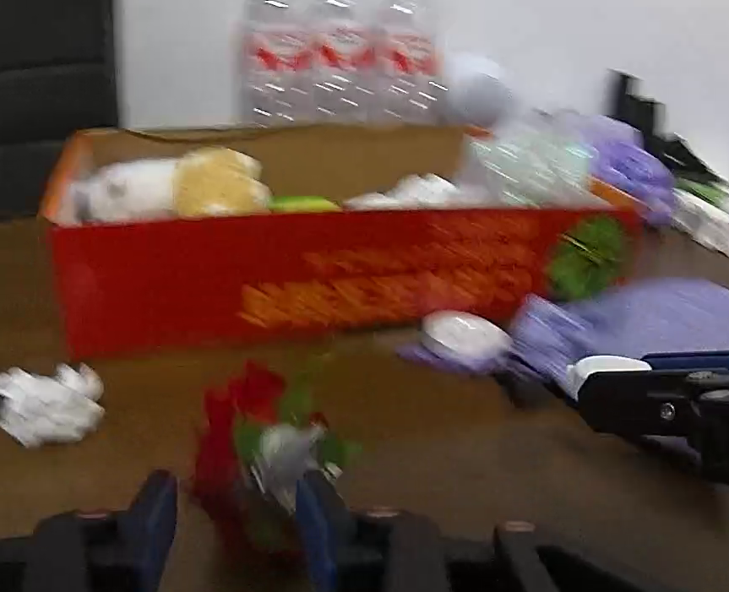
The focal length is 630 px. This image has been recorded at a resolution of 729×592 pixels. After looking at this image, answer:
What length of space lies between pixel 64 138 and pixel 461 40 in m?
0.416

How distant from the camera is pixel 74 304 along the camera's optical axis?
0.258 metres

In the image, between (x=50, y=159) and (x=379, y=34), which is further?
(x=379, y=34)

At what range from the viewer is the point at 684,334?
249 millimetres

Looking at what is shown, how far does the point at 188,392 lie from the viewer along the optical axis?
0.859 ft

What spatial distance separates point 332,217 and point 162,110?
374 mm

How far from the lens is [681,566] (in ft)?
0.632

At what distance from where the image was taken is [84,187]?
1.226 feet

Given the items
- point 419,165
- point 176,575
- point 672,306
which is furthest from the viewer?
point 419,165

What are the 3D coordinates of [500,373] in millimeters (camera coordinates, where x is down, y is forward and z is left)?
(36, 296, -66)

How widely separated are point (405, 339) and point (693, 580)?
18.2 centimetres

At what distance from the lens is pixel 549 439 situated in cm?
25.5

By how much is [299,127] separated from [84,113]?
17.0 centimetres

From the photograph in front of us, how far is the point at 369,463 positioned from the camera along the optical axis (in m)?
0.232

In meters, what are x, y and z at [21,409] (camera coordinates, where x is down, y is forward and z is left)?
(0.042, 0.206, 0.126)

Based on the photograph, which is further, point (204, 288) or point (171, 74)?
point (171, 74)

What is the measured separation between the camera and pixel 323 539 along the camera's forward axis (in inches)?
3.95

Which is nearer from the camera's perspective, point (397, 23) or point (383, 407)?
point (383, 407)

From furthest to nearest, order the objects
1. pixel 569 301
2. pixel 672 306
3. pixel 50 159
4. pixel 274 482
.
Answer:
pixel 50 159, pixel 569 301, pixel 672 306, pixel 274 482

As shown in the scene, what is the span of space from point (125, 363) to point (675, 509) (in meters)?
0.249

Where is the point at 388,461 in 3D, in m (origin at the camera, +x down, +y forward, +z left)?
(0.062, 0.235, -0.010)

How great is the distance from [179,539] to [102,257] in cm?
12.9

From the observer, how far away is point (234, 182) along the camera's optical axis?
384 mm
